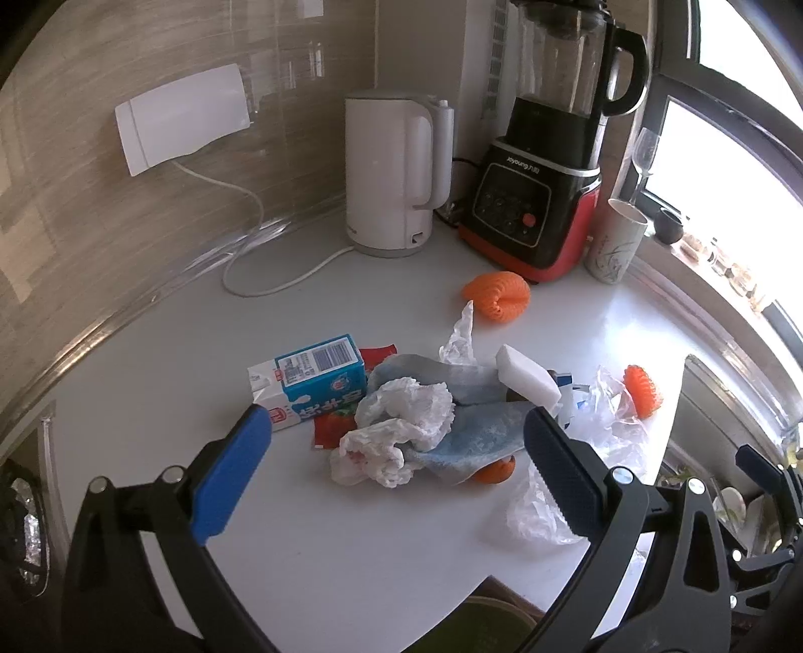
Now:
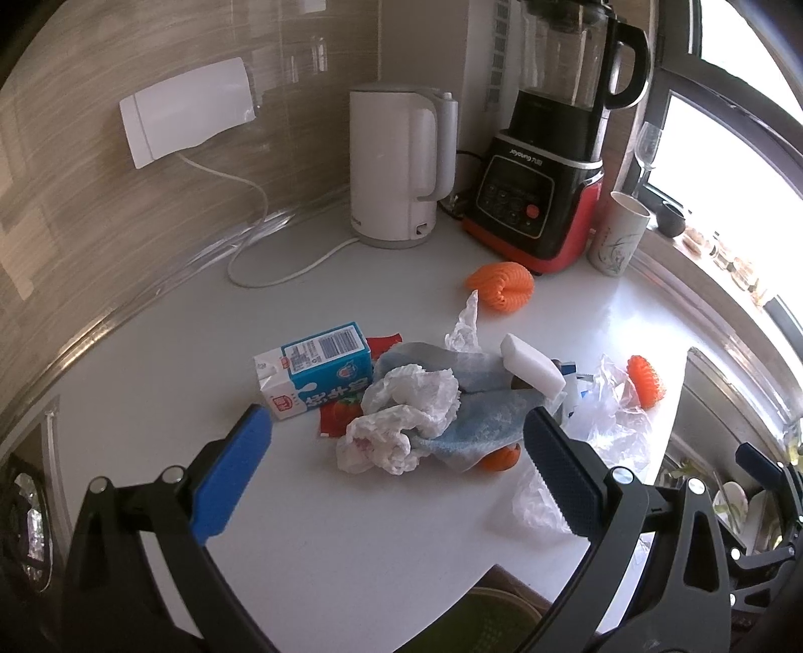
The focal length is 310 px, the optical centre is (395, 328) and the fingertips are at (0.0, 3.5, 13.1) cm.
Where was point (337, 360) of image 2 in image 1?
[330, 373]
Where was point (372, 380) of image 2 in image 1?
[366, 392]
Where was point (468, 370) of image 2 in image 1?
[462, 383]
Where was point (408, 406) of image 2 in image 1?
[401, 420]
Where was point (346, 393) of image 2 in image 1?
[340, 405]
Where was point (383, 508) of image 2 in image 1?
[377, 519]
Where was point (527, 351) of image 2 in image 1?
[522, 363]
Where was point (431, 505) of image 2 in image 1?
[425, 516]
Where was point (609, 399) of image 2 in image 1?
[605, 411]
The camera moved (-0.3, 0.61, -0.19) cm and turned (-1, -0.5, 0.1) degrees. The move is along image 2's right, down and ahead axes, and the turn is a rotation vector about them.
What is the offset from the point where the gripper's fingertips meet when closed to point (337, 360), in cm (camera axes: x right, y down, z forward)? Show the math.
In image 1: (330, 373)
Lens distortion: small
Corrected for the turn = (330, 373) rotated by (1, 0.5, -0.1) degrees = (333, 368)
Shift in y = 368 - 360 = 8 px, too small to triangulate
Depth ≈ 26.6 cm
Right of the camera = (x - centre x) × depth / focal length = (337 - 395) × 26.6 / 310 = -5.0 cm
Down from the camera = (y - centre y) × depth / focal length = (360 - 328) × 26.6 / 310 = 2.7 cm
From the fingertips = (right, down, depth) - fingertips = (-5.0, 2.7, 26.6) - (0.0, 3.5, 13.1) = (-5.0, -0.8, 13.5) cm
Is that point where the fingertips would close? no
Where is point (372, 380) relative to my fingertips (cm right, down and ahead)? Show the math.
In image 1: (366, 392)
Lens distortion: small
Corrected for the turn = (366, 392) rotated by (1, 0.5, -0.1) degrees = (369, 386)
Shift in y = 386 - 380 = 6 px, too small to triangulate
Depth ≈ 30.7 cm
Right of the camera = (x - centre x) × depth / focal length = (372 - 395) × 30.7 / 310 = -2.3 cm
Down from the camera = (y - centre y) × depth / focal length = (380 - 328) × 30.7 / 310 = 5.1 cm
From the fingertips = (right, down, depth) - fingertips = (-2.3, 5.1, 30.7) - (0.0, 3.5, 13.1) = (-2.3, 1.6, 17.6) cm
Is that point where the fingertips would close? no
